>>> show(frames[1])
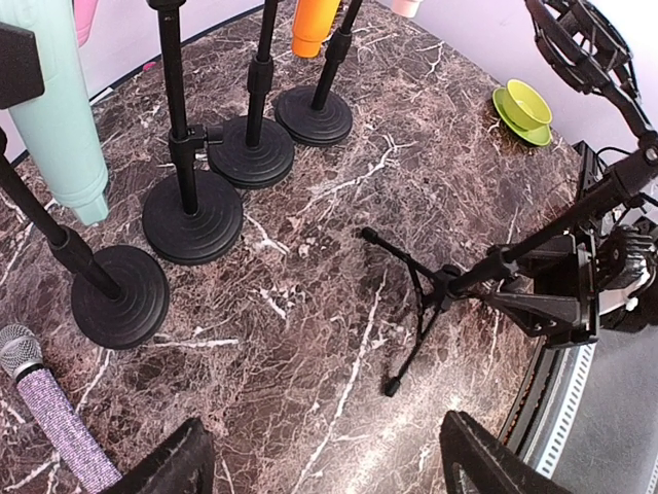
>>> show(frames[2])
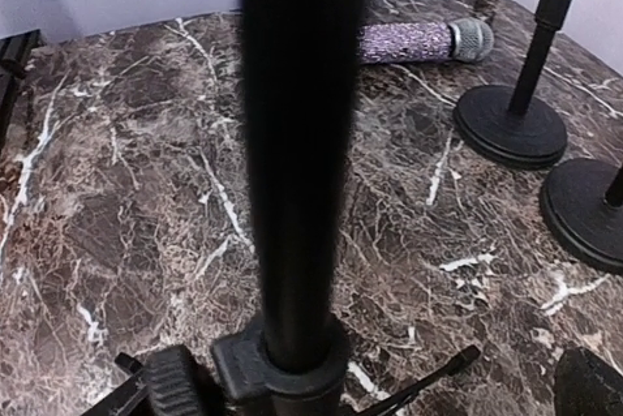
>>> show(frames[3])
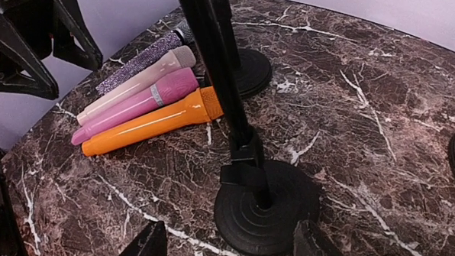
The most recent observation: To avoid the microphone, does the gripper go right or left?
right
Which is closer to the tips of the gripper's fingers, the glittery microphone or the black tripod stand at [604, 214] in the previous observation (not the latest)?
black tripod stand
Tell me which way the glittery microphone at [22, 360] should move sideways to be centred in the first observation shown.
right
